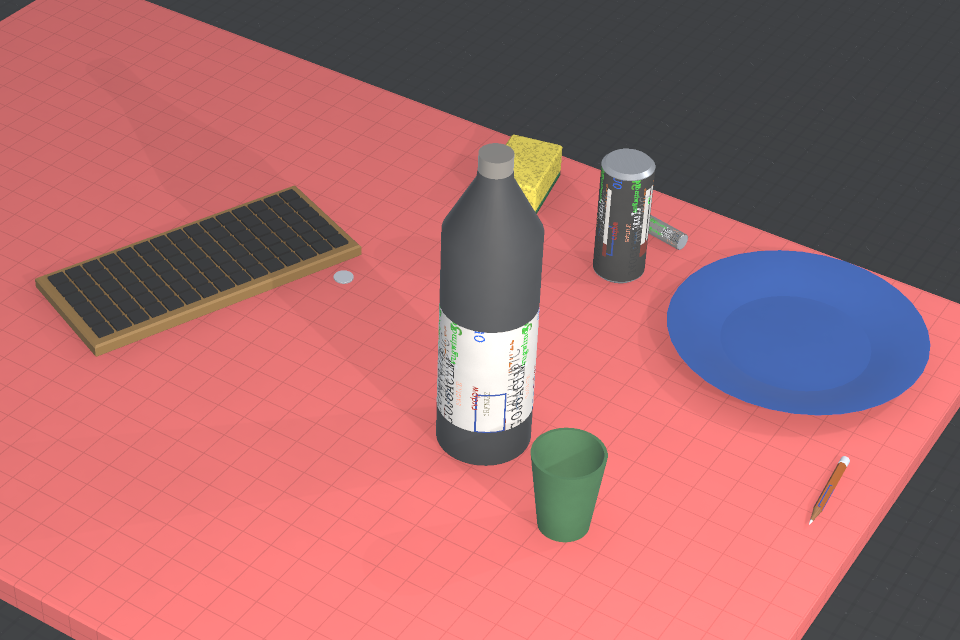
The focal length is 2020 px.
**Question:** Check which of the bottle at (x=488, y=316) and the plate at (x=798, y=332) is farther from the camera. Reply in plain English.
**Answer:** The farther one is the plate.

**Question:** What's the actual width across the can at (x=623, y=215)? Reply in plain English.
**Answer:** Around 0.05 meters, I'd say.

**Question:** The bottle at (x=488, y=316): how wide? Reply in plain English.
**Answer:** 0.09 meters or so.

**Question:** Where along the depth axis is the can at (x=623, y=215), counting from the camera? Reply in plain English.
**Answer:** Around 2.00 meters.

